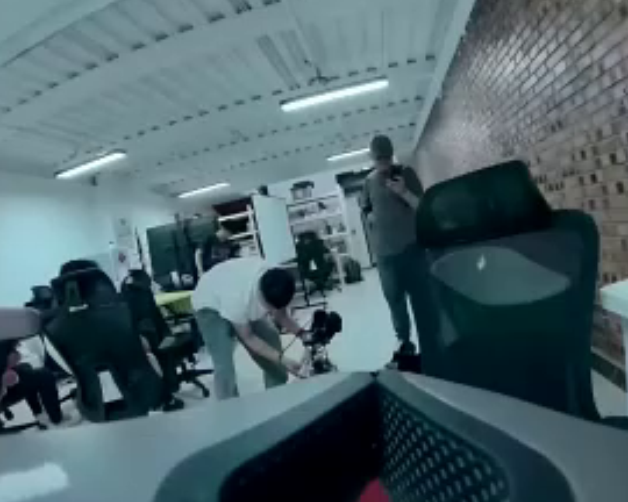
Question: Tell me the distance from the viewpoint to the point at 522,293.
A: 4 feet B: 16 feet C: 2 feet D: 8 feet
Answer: C

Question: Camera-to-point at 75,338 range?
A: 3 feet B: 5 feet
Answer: B

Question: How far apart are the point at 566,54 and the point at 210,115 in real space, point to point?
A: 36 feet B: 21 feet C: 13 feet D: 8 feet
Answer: C

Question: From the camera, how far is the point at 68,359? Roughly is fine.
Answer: 5 feet

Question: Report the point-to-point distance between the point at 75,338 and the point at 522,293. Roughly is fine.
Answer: 6 feet

